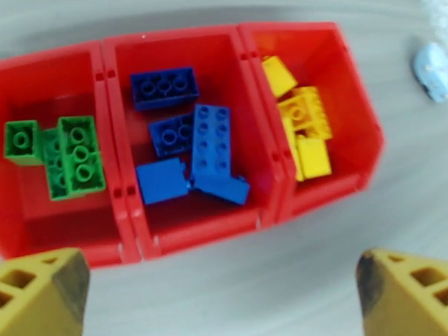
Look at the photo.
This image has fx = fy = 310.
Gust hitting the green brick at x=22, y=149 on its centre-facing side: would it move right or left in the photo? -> left
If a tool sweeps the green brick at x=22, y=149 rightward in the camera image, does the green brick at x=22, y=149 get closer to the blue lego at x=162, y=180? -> yes
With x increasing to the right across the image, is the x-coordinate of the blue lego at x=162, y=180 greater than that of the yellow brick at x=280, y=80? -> no
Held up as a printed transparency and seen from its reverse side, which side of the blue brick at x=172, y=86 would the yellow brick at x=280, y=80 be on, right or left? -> left
